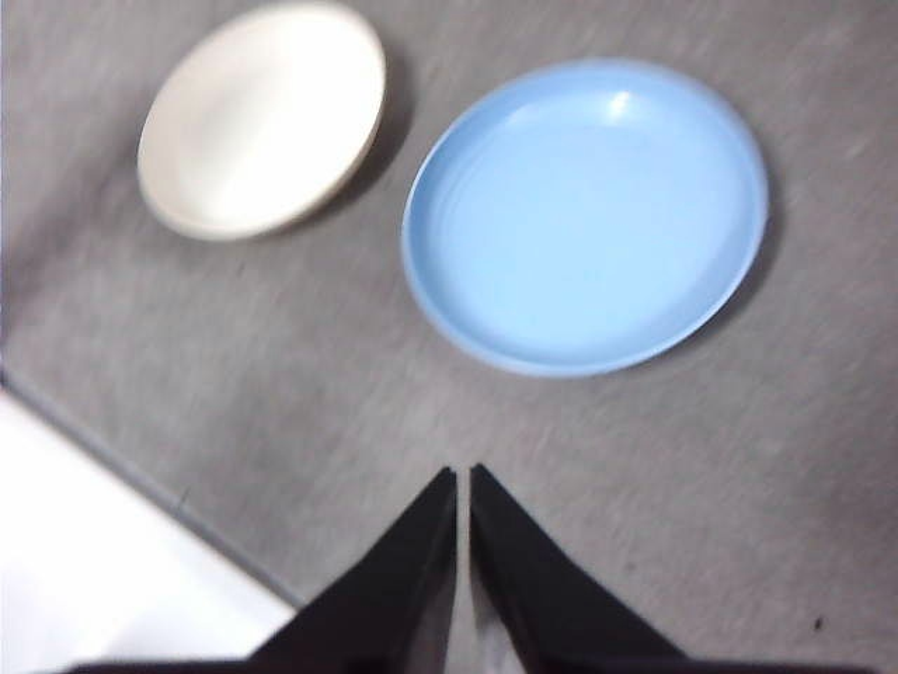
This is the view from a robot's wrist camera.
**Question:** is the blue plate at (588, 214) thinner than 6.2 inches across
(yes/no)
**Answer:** No.

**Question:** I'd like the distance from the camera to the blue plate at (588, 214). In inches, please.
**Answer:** 14.7 inches.

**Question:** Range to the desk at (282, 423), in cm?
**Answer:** 39.2 centimetres.

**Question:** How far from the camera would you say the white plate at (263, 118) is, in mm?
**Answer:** 480 millimetres.

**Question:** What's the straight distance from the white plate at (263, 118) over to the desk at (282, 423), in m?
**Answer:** 0.239 metres.

